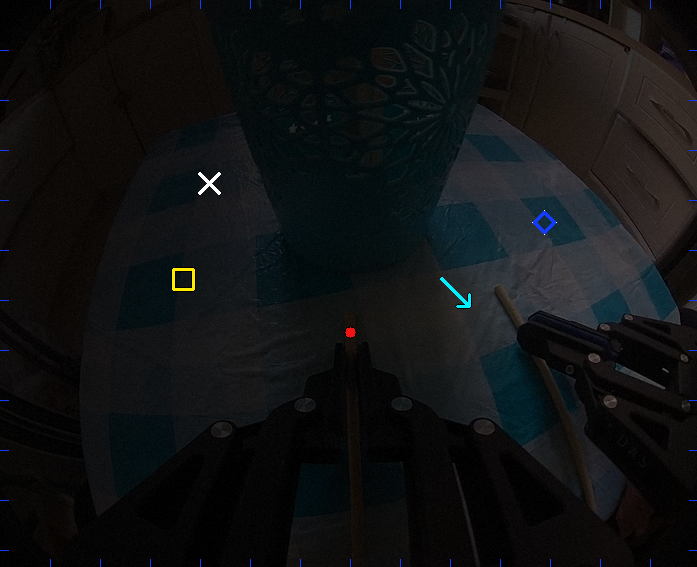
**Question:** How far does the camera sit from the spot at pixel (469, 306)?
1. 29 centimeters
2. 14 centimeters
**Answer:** 2.

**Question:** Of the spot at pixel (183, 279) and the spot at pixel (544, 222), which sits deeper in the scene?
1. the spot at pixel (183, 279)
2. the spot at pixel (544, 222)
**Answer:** 2.

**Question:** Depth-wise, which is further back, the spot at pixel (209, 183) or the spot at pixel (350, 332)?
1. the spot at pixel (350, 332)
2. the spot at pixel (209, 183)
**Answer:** 2.

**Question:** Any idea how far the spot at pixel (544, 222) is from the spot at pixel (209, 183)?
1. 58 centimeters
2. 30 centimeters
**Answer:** 2.

